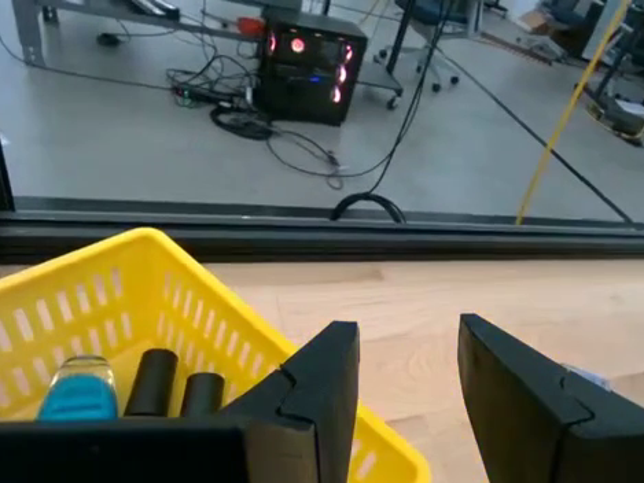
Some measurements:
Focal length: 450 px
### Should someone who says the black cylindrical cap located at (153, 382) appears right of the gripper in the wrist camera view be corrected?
Yes.

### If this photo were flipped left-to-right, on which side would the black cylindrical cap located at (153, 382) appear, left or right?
Right.

